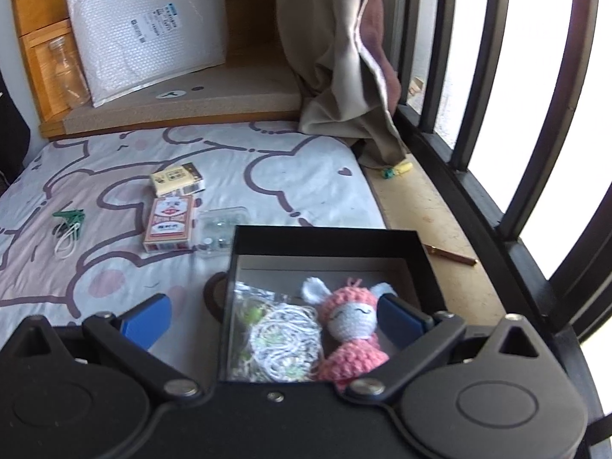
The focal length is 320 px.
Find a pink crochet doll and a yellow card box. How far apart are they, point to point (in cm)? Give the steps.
Pink crochet doll: pixel (350, 327), depth ≈ 26.3 cm
Yellow card box: pixel (178, 178), depth ≈ 45.6 cm
Difference across the image ≈ 26.3 cm
Depth difference = 45.6 - 26.3 = 19.3 cm
Total distance = sqrt(difference across the image^2 + depth difference^2) = sqrt(26.3^2 + 19.3^2) = 32.6 cm
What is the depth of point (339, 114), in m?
0.578
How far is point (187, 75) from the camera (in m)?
0.737
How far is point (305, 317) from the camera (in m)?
0.286
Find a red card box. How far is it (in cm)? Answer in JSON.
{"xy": [169, 222], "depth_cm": 39.4}
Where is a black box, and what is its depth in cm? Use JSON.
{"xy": [325, 238], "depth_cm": 33.0}
